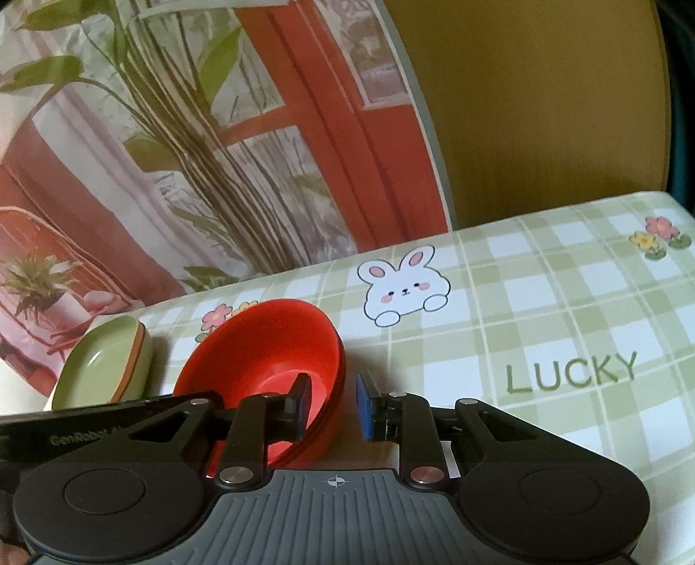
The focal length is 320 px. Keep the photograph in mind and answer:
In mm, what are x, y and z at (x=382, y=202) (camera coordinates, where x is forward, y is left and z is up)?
(320, -54, 102)

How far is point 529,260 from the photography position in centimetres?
22.7

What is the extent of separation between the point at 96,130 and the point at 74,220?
0.17 meters

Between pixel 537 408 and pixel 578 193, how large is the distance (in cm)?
30.7

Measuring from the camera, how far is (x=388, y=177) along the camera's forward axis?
0.30m

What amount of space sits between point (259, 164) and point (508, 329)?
0.28 m

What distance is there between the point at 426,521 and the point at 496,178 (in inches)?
15.01

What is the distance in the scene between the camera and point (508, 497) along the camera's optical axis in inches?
1.76

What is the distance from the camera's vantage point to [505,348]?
18.6cm

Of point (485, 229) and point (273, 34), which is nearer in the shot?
point (273, 34)

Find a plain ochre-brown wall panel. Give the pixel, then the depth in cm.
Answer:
[543,109], 24.5 cm

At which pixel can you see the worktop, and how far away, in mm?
[543,304], 194 mm

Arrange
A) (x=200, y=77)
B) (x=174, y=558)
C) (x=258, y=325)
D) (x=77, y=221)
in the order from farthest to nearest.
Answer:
(x=77, y=221) > (x=200, y=77) > (x=258, y=325) > (x=174, y=558)

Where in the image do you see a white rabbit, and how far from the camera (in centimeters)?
[404,287], 26.6 centimeters

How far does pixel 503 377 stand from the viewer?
173 mm

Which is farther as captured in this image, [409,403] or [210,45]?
[210,45]

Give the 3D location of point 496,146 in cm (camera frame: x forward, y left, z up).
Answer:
(29.9, -18.7, 17.4)

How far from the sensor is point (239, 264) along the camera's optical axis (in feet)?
1.41

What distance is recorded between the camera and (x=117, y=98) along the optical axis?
241 millimetres

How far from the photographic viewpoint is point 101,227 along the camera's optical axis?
0.38 meters
